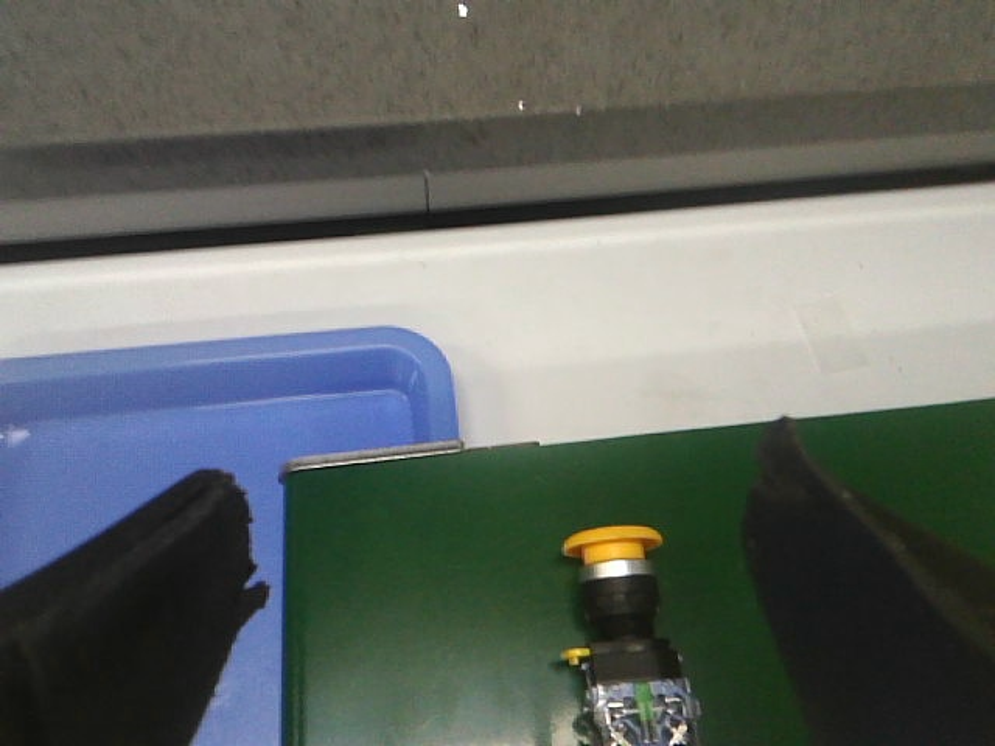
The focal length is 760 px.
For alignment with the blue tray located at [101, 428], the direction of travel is left.
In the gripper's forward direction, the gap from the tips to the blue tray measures 26.0 cm.
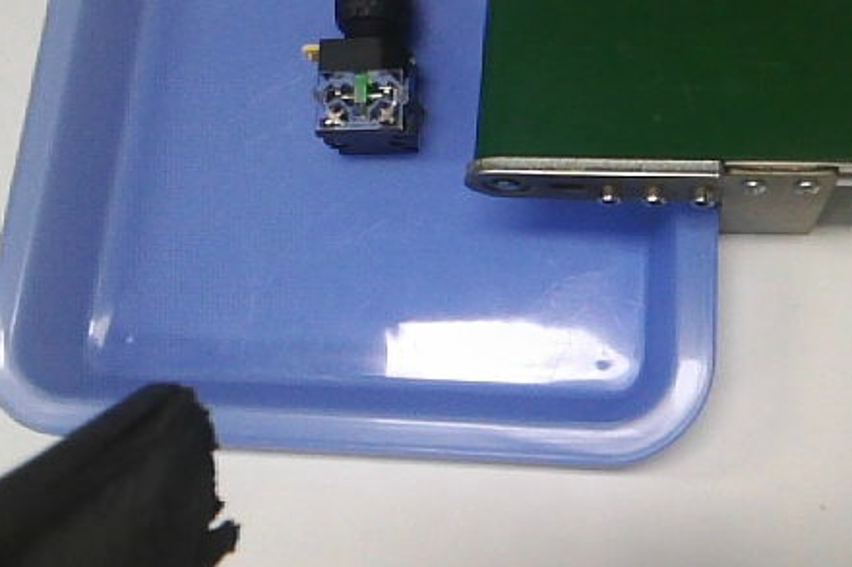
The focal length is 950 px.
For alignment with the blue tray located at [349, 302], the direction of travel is left.
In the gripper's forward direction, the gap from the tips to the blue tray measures 22.7 cm.
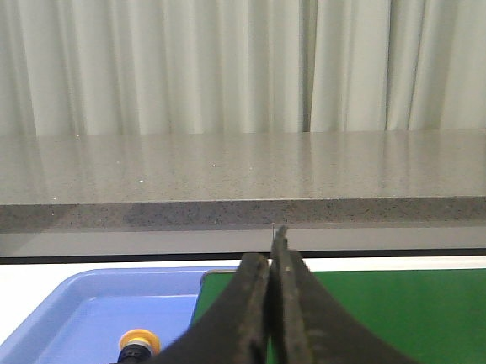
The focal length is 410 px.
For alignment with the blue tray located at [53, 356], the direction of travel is left.
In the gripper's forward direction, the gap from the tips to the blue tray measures 23.5 cm.
